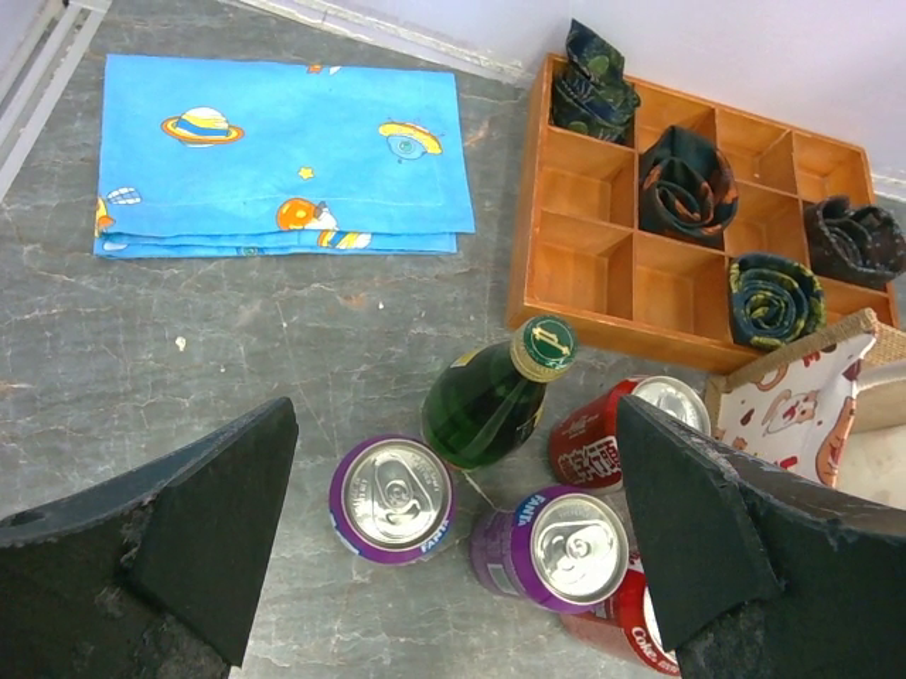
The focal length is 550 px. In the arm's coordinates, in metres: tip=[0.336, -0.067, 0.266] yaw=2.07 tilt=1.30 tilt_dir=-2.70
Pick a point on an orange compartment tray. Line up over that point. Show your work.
Orange compartment tray: at (565, 270)
Where the gripper would land: (394, 485)
Error right in the picture ≈ 0.148 m
Error up in the picture ≈ 0.198 m
Picture right, in the arm's axes = (cos(yaw), sin(yaw)) = (cos(2.07), sin(2.07)) = (-0.479, 0.878)
Picture up, in the arm's axes = (-sin(yaw), cos(yaw)) = (-0.878, -0.479)
Move = error right * picture right + error up * picture up = 0.148 * (-0.479, 0.878) + 0.198 * (-0.878, -0.479) = (-0.245, 0.035) m
Target = tip + move = (0.336, -0.067) + (-0.245, 0.035) = (0.091, -0.032) m
Distance to move = sqrt((-0.245)^2 + 0.035^2) = 0.247 m
Lined up before the move (within 0.02 m)? 0.247 >= 0.02, so no
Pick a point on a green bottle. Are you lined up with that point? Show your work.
Green bottle: at (490, 403)
Where the gripper would land: (394, 485)
Error right in the picture ≈ 0.044 m
Error up in the picture ≈ 0.040 m
Picture right, in the arm's axes = (cos(yaw), sin(yaw)) = (cos(2.07), sin(2.07)) = (-0.479, 0.878)
Picture up, in the arm's axes = (-sin(yaw), cos(yaw)) = (-0.878, -0.479)
Move = error right * picture right + error up * picture up = 0.044 * (-0.479, 0.878) + 0.040 * (-0.878, -0.479) = (-0.056, 0.019) m
Target = tip + move = (0.336, -0.067) + (-0.056, 0.019) = (0.280, -0.048) m
Distance to move = sqrt((-0.056)^2 + 0.019^2) = 0.059 m
Lined up (within 0.02 m)? 0.059 >= 0.02, so no
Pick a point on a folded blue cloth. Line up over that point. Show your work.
Folded blue cloth: at (285, 154)
Where the gripper would land: (394, 485)
Error right in the picture ≈ -0.089 m
Error up in the picture ≈ 0.271 m
Picture right, in the arm's axes = (cos(yaw), sin(yaw)) = (cos(2.07), sin(2.07)) = (-0.479, 0.878)
Picture up, in the arm's axes = (-sin(yaw), cos(yaw)) = (-0.878, -0.479)
Move = error right * picture right + error up * picture up = -0.089 * (-0.479, 0.878) + 0.271 * (-0.878, -0.479) = (-0.195, -0.208) m
Target = tip + move = (0.336, -0.067) + (-0.195, -0.208) = (0.141, -0.275) m
Distance to move = sqrt((-0.195)^2 + (-0.208)^2) = 0.285 m
Lined up before the move (within 0.02 m)? 0.285 >= 0.02, so no
